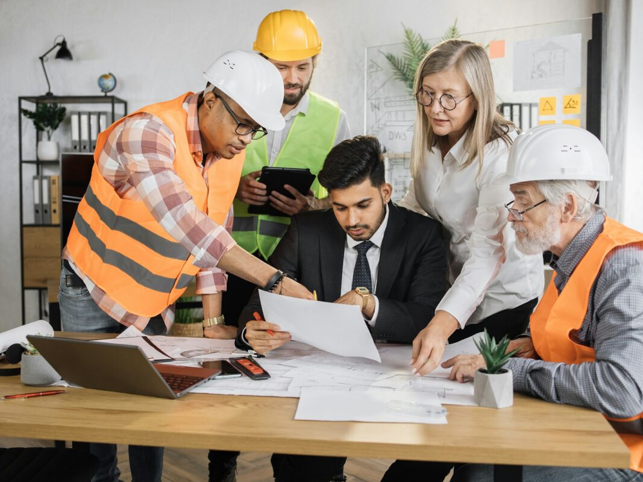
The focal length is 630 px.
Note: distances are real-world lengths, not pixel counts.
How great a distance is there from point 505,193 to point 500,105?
2.47m

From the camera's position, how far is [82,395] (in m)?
1.36

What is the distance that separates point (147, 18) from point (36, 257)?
211cm

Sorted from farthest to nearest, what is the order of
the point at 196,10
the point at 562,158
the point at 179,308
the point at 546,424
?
1. the point at 196,10
2. the point at 179,308
3. the point at 562,158
4. the point at 546,424

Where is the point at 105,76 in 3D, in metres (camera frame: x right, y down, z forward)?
(-1.72, -1.31, 5.06)

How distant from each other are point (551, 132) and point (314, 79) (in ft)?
12.5

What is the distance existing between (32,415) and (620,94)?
13.5ft

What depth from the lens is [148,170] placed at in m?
1.70

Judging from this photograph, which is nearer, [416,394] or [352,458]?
[416,394]

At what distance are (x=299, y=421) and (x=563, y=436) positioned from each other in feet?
1.56

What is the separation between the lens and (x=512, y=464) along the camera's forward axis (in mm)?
1062

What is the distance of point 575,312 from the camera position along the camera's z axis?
1345 mm

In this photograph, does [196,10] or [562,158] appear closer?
[562,158]

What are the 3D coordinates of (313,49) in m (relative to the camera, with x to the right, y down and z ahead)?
(-0.03, -0.69, 2.26)

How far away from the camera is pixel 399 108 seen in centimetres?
445

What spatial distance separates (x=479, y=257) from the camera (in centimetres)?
179

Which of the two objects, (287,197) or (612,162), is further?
(612,162)

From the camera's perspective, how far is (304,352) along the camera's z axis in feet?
5.63

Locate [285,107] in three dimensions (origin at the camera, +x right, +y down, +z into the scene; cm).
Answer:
(-13, -50, 236)

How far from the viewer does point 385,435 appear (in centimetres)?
111

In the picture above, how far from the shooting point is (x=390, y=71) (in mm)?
4501

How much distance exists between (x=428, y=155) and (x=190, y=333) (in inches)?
101

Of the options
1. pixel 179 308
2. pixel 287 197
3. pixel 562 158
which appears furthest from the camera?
pixel 179 308
